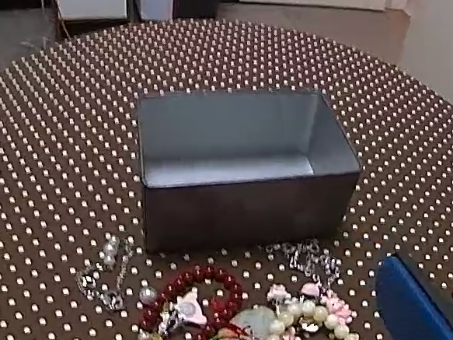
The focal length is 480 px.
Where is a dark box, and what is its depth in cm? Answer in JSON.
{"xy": [234, 166], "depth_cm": 38.5}
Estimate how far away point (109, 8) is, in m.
1.737
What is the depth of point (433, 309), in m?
0.085
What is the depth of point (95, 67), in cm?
50.1
